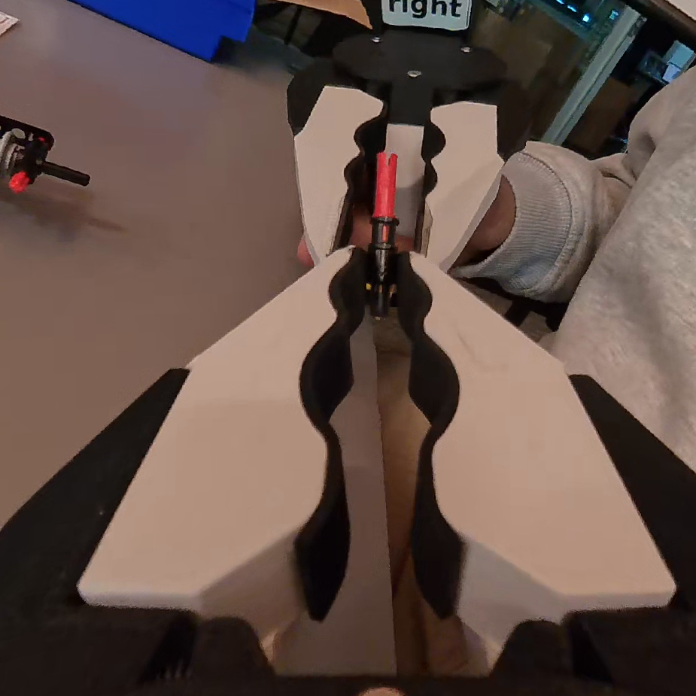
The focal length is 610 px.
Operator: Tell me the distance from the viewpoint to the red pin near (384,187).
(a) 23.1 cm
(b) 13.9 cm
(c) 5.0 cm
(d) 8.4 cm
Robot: b
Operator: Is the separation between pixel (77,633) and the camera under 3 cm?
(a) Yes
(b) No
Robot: b
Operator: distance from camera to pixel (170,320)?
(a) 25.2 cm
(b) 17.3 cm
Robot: a
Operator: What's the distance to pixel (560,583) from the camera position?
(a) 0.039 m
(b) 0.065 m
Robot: b
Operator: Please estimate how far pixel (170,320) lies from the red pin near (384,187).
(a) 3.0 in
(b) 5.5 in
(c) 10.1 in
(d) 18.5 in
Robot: b
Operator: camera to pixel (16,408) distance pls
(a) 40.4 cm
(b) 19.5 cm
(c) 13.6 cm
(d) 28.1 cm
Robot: b
